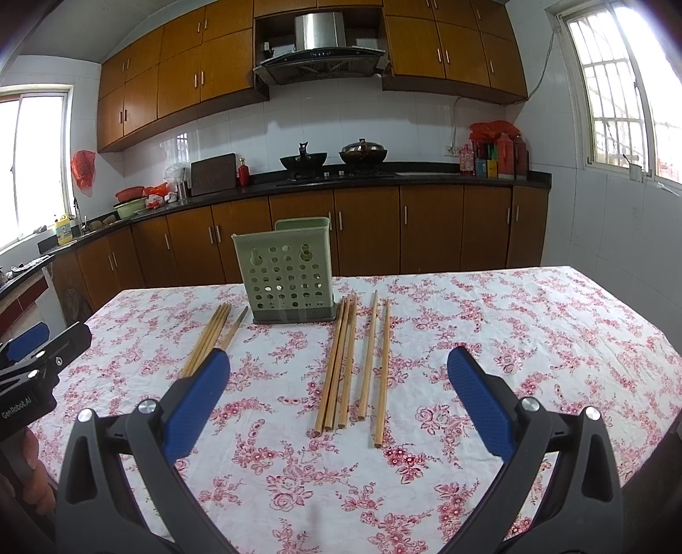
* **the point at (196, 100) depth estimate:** 1.315 meters
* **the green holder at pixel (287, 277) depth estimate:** 0.361 meters
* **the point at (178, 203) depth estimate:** 1.634 meters
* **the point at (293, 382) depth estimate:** 0.277 meters
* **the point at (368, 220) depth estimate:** 1.498 meters
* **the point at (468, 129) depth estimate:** 1.733 meters
